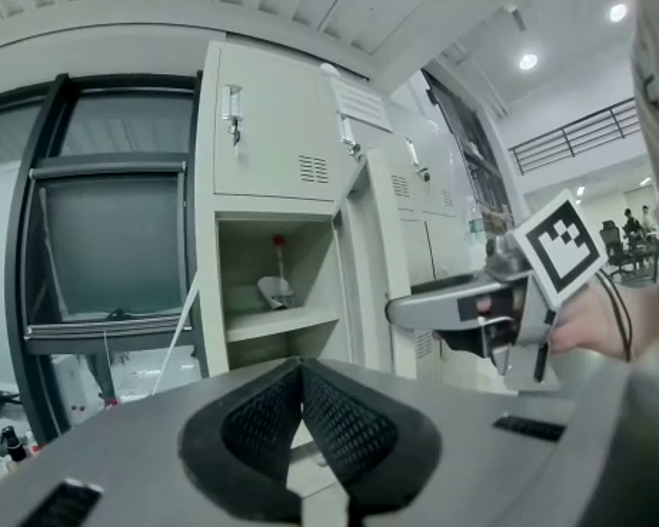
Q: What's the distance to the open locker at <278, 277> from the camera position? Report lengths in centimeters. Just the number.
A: 69.9
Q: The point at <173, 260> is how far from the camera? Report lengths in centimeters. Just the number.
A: 91.2
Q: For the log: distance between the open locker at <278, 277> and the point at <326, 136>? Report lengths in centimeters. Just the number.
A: 45.2
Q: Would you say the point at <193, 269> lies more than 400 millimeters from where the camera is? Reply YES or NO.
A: YES.
